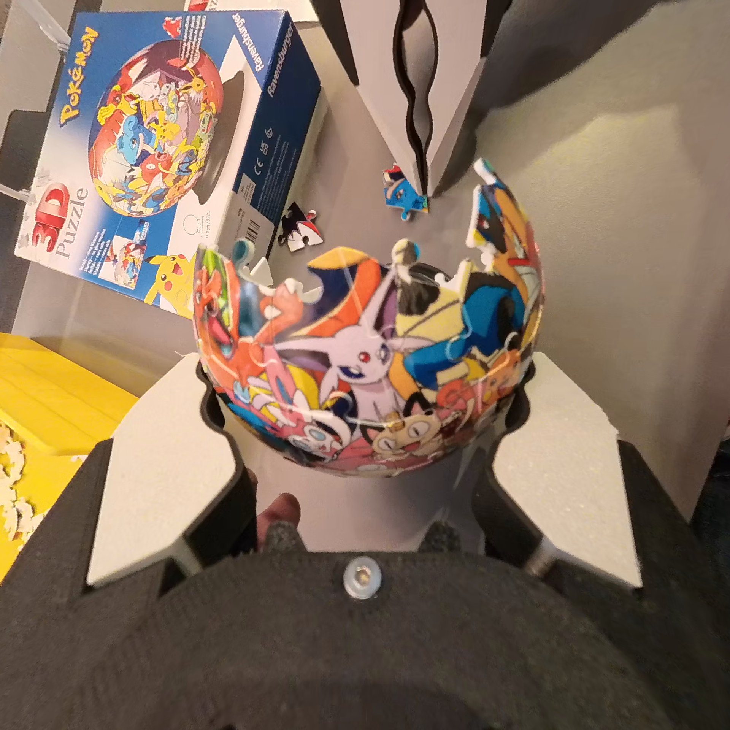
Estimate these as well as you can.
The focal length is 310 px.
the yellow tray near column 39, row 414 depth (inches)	6.6
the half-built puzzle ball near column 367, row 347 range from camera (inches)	2.6
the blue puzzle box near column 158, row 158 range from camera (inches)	8.0
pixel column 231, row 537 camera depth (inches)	2.7
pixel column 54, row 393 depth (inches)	8.0
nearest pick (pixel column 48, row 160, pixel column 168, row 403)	pixel column 168, row 403
